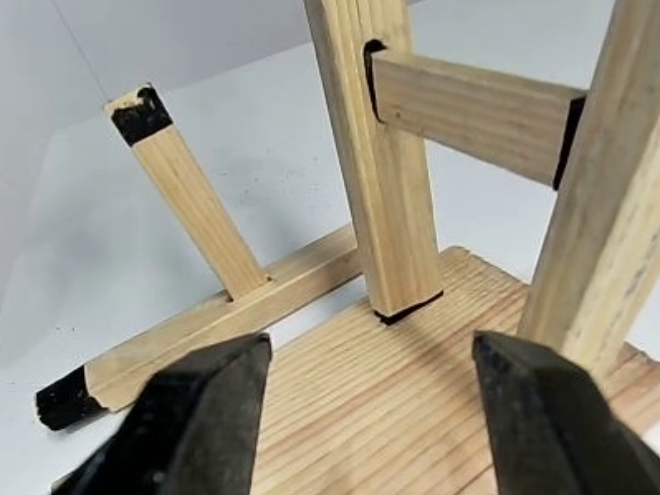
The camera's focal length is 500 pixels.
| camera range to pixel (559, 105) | 13 centimeters |
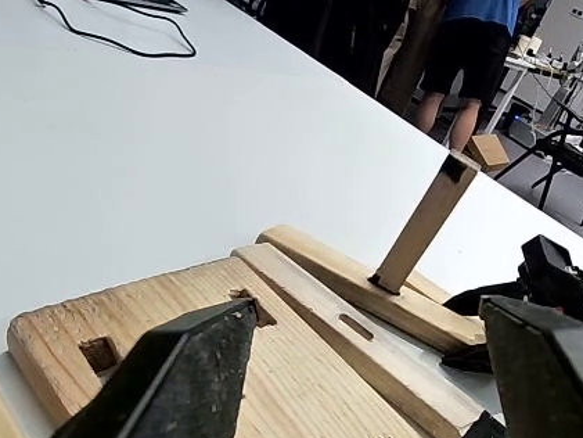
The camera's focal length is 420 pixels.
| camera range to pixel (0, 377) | 22 centimeters |
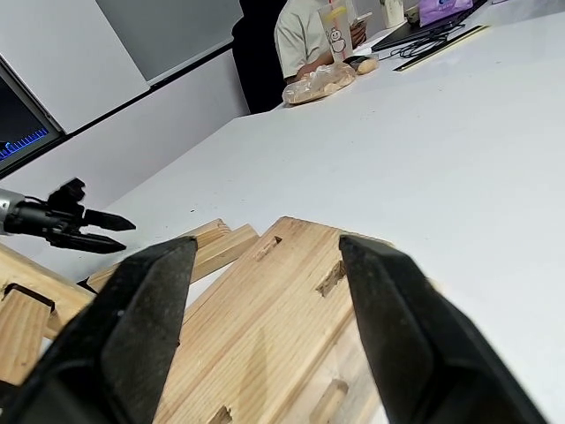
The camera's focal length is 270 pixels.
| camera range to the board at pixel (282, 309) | 20 centimeters |
